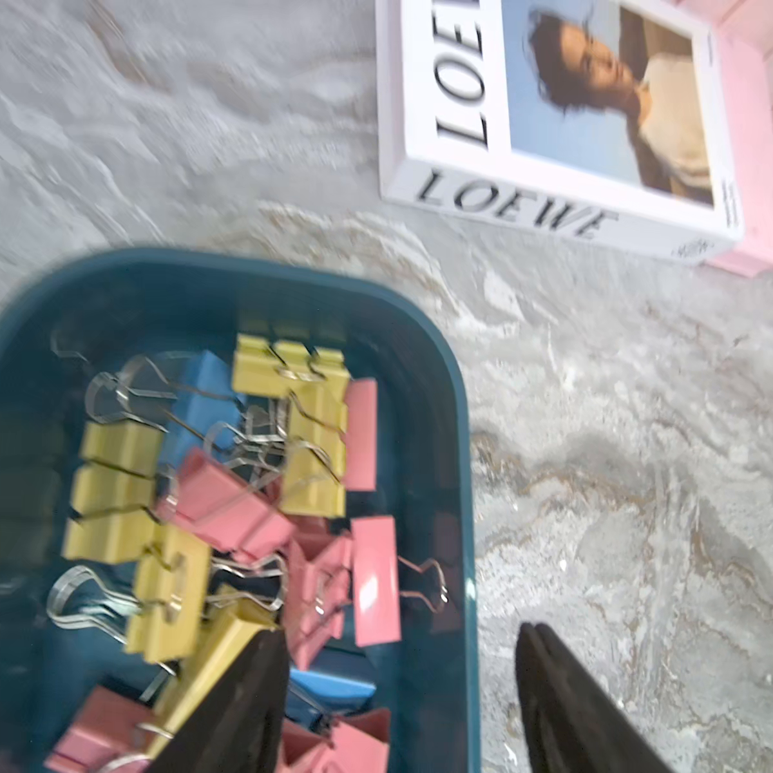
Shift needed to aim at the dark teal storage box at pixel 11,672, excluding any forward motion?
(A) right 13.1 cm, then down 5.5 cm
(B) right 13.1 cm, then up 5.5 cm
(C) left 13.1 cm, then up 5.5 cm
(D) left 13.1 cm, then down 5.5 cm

(D)

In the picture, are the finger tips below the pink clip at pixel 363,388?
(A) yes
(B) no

(A)

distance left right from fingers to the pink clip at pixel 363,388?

Left 1.8 cm

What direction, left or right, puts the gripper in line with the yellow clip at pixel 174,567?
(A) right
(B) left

(B)

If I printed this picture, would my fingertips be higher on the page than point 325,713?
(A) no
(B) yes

(B)

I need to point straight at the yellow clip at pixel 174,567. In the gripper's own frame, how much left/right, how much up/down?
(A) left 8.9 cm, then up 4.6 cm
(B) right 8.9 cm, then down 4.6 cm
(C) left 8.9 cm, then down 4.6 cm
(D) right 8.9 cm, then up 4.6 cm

(C)

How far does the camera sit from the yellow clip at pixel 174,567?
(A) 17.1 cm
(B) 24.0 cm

(A)

